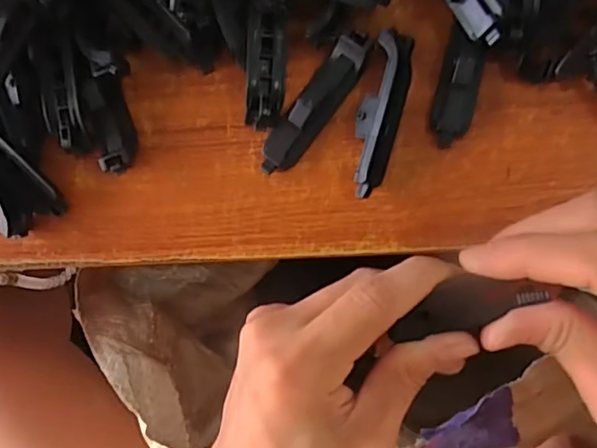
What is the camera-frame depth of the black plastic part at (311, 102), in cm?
26.0
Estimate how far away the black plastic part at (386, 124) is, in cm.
25.5
